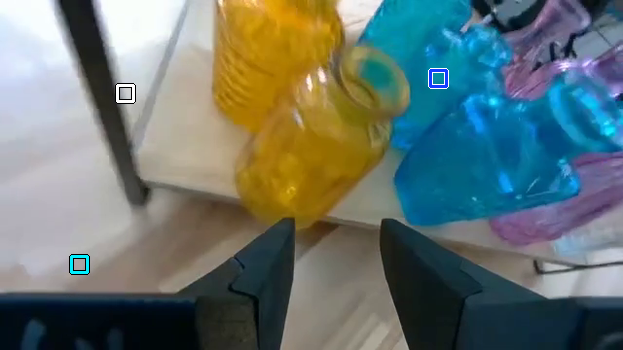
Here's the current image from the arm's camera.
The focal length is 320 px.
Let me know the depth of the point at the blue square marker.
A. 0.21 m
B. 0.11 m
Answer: A
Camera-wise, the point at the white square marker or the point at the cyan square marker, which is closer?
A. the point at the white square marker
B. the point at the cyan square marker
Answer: B
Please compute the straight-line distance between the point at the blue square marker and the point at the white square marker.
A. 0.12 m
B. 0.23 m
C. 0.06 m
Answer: B
